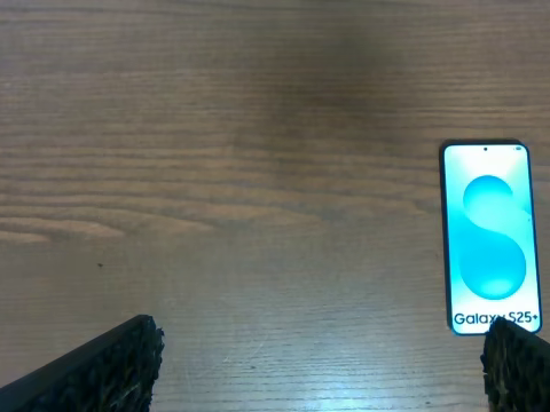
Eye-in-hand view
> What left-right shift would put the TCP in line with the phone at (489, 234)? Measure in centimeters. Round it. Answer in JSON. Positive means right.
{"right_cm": 13}
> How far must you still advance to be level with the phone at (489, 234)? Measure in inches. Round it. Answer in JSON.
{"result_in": 8}
